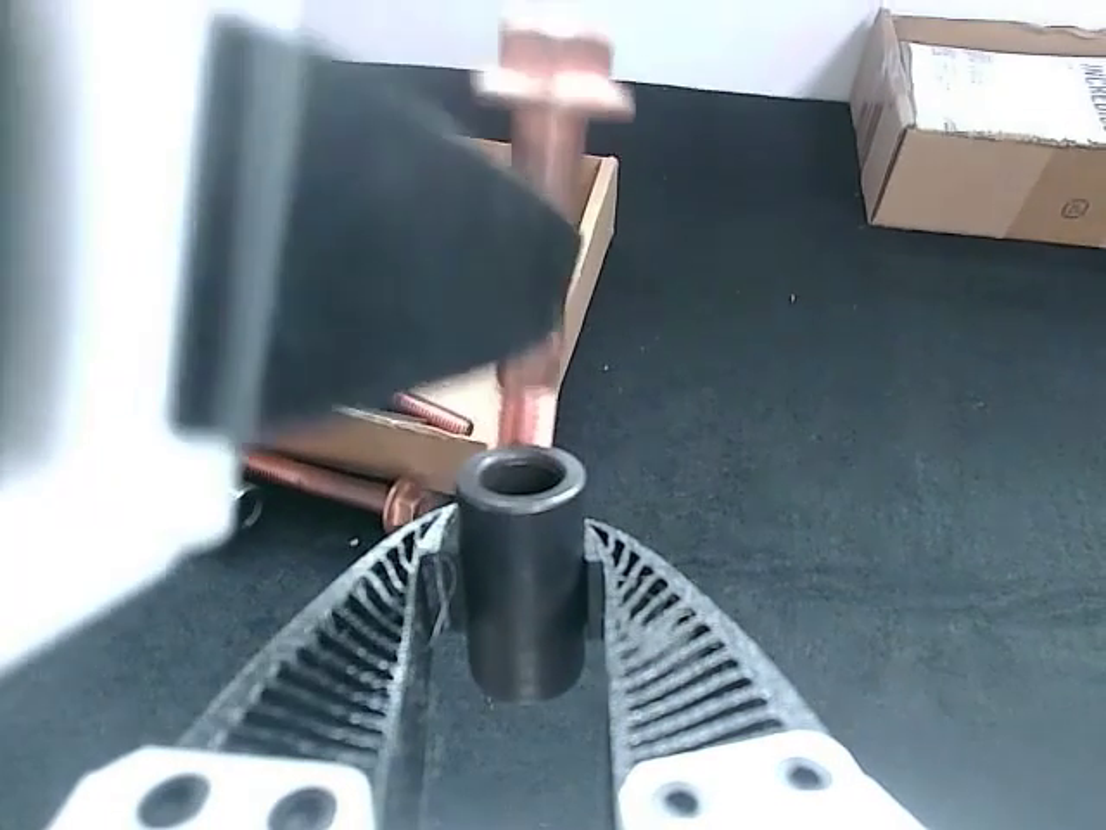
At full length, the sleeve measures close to 4.1 cm.
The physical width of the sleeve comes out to 2.0 cm.
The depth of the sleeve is 11.5 cm.
